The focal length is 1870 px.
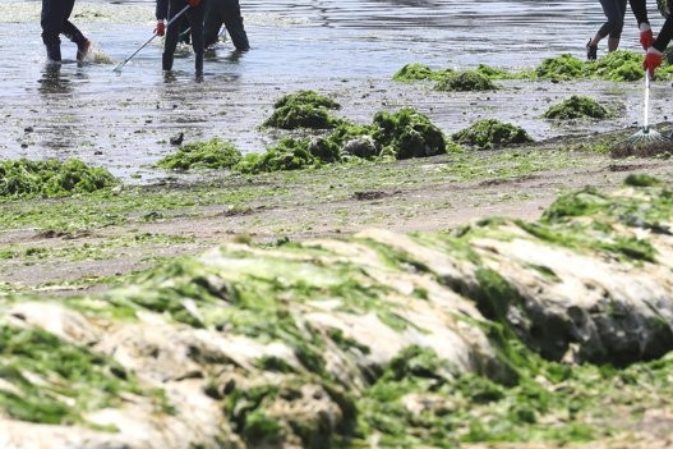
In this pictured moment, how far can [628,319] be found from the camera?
19.5ft

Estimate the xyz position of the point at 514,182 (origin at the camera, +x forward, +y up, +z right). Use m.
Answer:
(11.31, 0.25, 1.06)

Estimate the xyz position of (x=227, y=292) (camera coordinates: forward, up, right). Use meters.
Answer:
(5.34, -0.19, -0.31)

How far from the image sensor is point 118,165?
43.6ft

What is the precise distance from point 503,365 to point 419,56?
15588 millimetres

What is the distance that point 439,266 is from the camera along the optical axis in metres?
5.81

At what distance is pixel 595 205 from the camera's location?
692 cm

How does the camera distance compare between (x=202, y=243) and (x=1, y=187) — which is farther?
(x=1, y=187)

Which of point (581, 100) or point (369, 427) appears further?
point (581, 100)

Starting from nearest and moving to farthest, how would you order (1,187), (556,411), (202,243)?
(556,411)
(202,243)
(1,187)

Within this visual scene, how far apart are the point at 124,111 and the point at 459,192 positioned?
6075 millimetres

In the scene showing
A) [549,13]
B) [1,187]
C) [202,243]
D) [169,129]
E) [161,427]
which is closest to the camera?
[161,427]

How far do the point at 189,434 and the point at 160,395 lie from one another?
19 centimetres

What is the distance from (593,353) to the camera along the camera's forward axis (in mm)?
5824

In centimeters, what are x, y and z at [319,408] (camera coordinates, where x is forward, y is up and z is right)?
(478, -47, -4)

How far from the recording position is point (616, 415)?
5320 mm

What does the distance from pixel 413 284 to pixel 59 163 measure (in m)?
7.01

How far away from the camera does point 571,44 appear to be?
2206 cm

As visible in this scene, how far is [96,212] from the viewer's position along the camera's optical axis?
1076 centimetres

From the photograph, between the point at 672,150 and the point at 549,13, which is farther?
the point at 549,13

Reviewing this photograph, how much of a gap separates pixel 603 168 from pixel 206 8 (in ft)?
28.4

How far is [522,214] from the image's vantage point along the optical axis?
8941 mm

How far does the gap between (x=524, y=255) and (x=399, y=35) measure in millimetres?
17247
